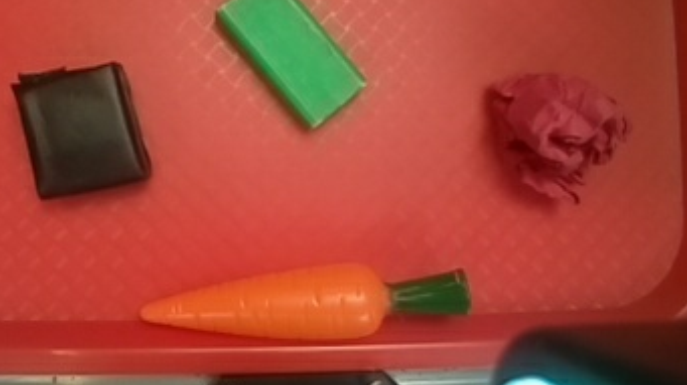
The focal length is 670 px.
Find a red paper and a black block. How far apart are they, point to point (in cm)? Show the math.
Red paper: pixel (557, 132), depth ≈ 23.3 cm
Black block: pixel (83, 127), depth ≈ 25.8 cm
Gap in the image plane ≈ 17.3 cm
Depth gap = 25.8 - 23.3 = 2.5 cm
Total distance = sqrt(gap in the image plane^2 + depth gap^2) = sqrt(17.3^2 + 2.5^2) = 17.5 cm
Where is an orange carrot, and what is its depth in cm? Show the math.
Location: (299, 303)
Edge pixels: (152, 303), (472, 303)
Span in the image = 472 - 152 = 320 px
Real span ≈ 12.5 cm
Distance = focal length * real span / span in the image = 670 * 12.5 / 320 = 26.2 cm
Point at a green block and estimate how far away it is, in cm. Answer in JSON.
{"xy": [291, 49], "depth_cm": 25.9}
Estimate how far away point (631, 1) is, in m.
0.28
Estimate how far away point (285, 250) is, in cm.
26.9
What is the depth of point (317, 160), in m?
0.27
